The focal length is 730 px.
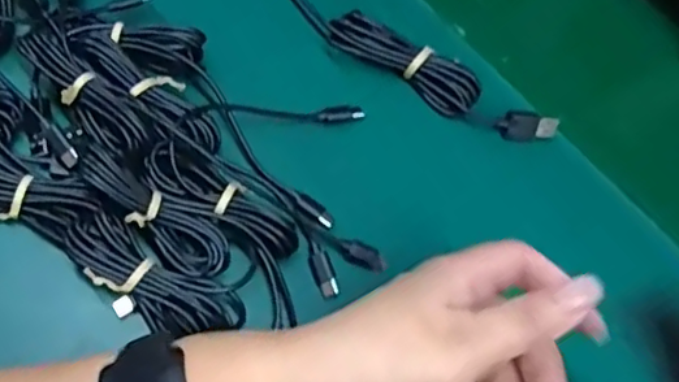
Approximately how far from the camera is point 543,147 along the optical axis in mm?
453

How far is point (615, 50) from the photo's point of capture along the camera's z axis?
554 mm

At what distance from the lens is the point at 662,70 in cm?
54.0

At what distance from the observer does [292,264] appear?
15.18 inches

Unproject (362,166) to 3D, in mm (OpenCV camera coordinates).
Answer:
(13, -16, 465)

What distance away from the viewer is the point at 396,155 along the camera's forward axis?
1.521 ft

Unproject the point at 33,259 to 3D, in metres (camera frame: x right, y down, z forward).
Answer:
(-0.178, 0.040, 0.406)

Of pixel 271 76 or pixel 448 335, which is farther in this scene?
pixel 271 76

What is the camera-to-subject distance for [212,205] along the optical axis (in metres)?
0.367

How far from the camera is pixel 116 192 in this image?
34.2 centimetres

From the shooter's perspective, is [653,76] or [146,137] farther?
[653,76]

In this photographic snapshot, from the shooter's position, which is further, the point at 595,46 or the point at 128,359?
the point at 595,46

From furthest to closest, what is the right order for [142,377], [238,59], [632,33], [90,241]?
[632,33], [238,59], [90,241], [142,377]

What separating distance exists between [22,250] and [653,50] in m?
0.440

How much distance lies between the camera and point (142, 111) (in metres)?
0.359

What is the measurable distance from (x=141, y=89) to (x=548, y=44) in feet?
1.125

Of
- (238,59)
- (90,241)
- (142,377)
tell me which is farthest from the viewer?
(238,59)

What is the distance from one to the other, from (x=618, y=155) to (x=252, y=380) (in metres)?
0.402

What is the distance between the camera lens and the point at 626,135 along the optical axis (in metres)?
0.577

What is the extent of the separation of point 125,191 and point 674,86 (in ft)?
1.286

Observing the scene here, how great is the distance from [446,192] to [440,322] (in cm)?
19.2

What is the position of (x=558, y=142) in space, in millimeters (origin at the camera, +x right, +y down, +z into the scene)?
(126, -29, 449)

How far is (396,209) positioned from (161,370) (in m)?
0.227
